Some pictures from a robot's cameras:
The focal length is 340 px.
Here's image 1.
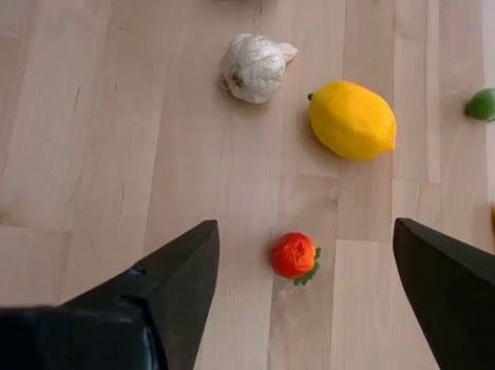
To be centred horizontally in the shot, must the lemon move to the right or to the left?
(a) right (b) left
b
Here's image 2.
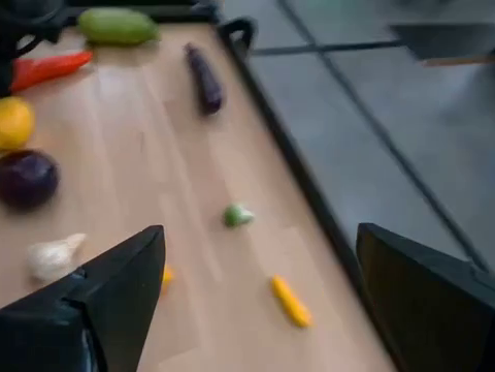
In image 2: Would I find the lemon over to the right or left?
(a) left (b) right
a
